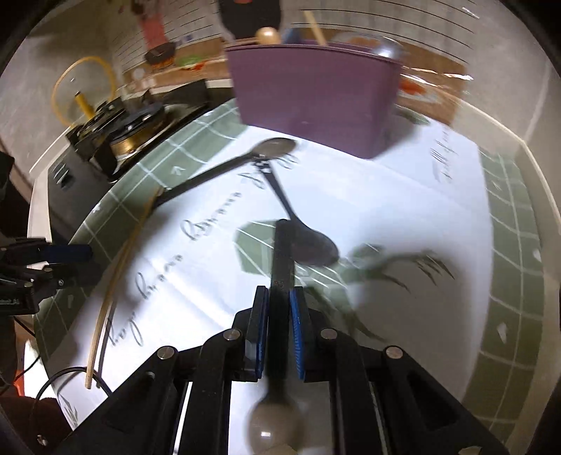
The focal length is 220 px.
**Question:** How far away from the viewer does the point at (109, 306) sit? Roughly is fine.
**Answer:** 5 inches.

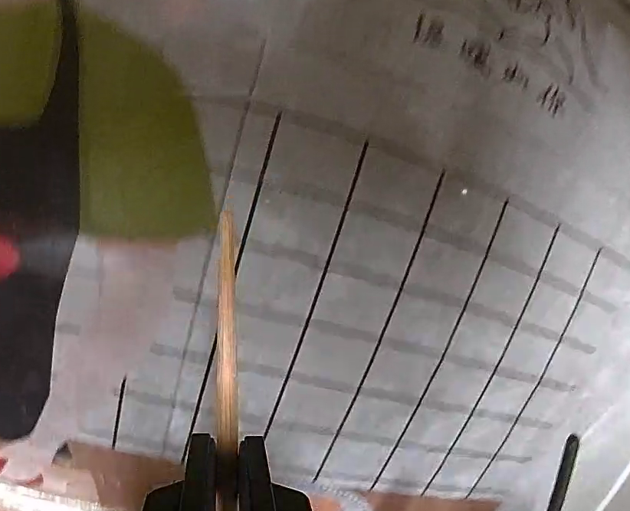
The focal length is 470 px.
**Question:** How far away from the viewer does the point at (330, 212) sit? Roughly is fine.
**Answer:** 8 inches.

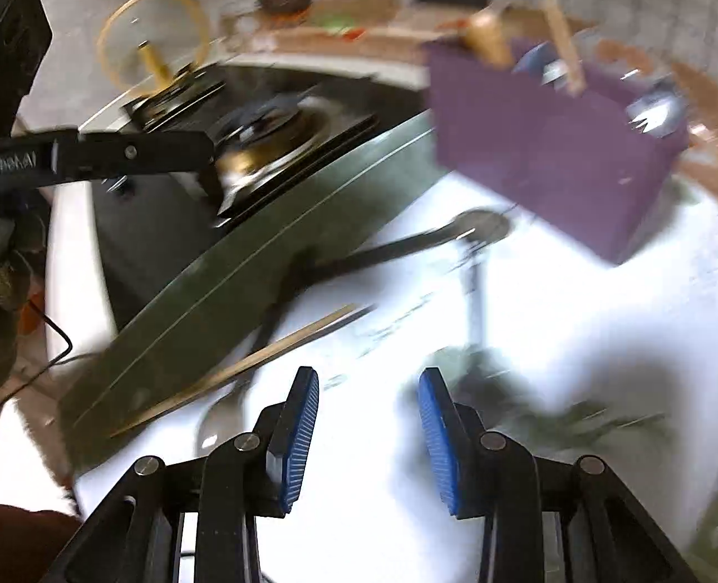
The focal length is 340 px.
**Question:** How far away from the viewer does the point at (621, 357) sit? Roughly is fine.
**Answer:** 6 inches.

